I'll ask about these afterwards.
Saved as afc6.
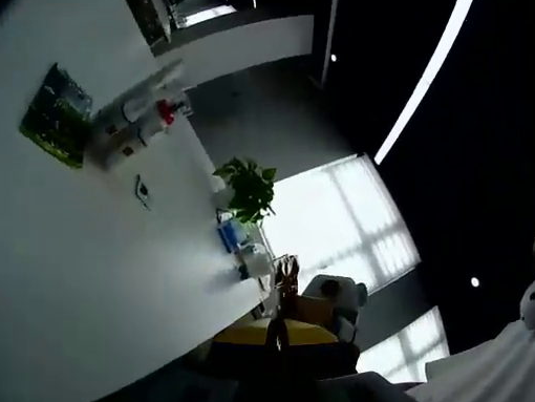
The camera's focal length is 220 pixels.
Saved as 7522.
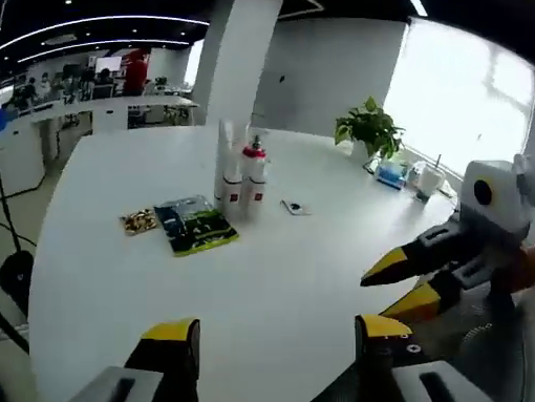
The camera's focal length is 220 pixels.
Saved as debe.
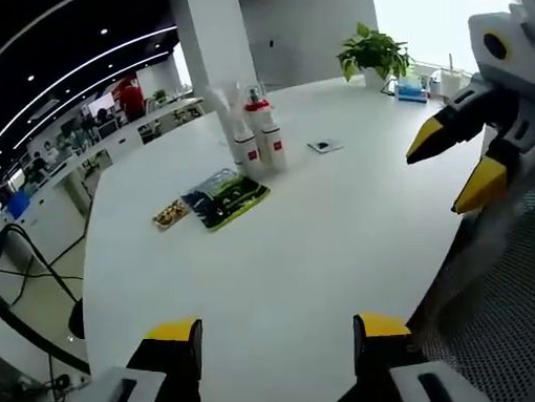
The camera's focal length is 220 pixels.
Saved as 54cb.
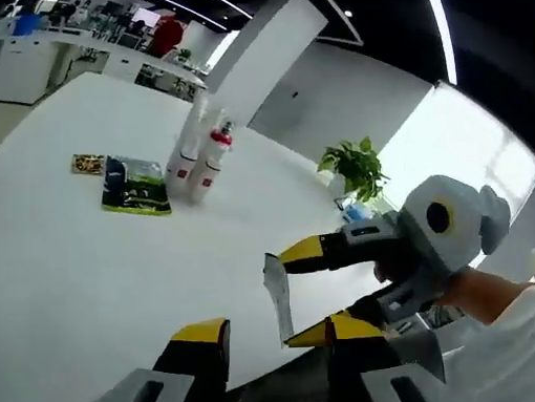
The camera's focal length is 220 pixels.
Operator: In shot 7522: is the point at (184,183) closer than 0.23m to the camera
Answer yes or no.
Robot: no
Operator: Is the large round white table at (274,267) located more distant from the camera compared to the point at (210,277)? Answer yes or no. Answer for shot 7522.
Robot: yes
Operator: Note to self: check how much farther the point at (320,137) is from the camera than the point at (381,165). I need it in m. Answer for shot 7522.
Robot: Taking the point at (381,165) as the reference, the point at (320,137) is farther away by 0.62m.
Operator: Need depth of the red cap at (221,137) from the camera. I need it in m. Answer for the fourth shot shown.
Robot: The scene depth at the red cap at (221,137) is 0.36m.
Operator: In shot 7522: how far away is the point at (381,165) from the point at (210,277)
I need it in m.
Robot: As the crow flies, the point at (210,277) to the point at (381,165) is 0.92m.
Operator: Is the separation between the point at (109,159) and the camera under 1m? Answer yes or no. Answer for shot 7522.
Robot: yes
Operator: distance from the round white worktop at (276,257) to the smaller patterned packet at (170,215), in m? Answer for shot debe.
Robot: Taking depth into account, the round white worktop at (276,257) and the smaller patterned packet at (170,215) are 0.21m apart.
